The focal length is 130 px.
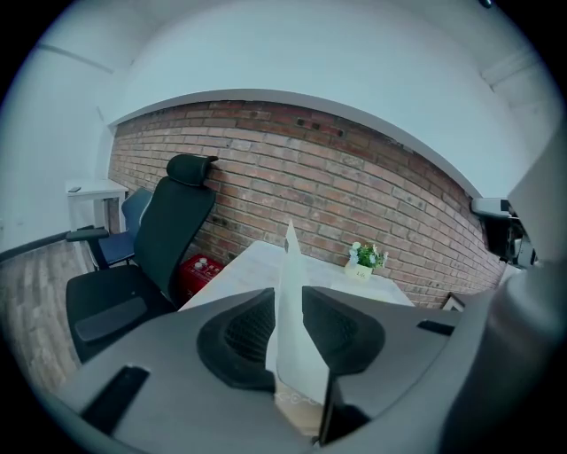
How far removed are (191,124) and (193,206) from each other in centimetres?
58.9

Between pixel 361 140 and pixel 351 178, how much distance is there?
197mm

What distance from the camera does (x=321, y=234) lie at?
634 millimetres

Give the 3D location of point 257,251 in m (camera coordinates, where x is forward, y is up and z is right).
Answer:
(0.585, -0.117, -0.120)

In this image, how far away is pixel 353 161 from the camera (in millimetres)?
547

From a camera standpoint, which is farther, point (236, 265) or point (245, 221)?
point (245, 221)

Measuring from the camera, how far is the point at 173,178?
56.3cm

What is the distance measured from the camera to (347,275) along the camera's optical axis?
56.4 cm

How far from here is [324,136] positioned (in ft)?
1.779

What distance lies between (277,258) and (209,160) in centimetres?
53.3

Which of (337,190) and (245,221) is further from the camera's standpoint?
(245,221)

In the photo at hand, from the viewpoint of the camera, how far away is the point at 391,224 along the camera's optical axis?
1.879 feet

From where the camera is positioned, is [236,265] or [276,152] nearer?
[236,265]

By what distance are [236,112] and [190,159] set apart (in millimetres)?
350

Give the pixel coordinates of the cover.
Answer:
(290, 258)

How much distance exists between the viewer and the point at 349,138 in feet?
1.730

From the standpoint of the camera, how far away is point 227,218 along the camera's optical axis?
68.8 cm

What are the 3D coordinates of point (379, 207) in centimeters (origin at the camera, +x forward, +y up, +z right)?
(56.8, 8.9, 46.3)
